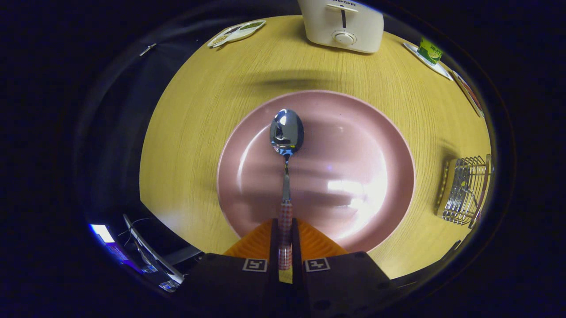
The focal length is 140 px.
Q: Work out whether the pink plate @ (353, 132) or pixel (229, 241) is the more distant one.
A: pixel (229, 241)
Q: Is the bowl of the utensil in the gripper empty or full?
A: Empty
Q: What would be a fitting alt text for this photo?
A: A gripper holds a shiny utensil over a round dish on a light wood-look tabletop.
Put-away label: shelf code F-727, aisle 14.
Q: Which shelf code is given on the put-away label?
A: The shelf code is F-727.
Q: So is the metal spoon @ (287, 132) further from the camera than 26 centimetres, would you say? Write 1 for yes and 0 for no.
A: 0
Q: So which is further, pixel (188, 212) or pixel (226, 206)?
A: pixel (188, 212)
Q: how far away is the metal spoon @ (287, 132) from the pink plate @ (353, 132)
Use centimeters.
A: 7.4
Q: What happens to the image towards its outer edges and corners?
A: It darkens to black around a rounded, wide-angle view.
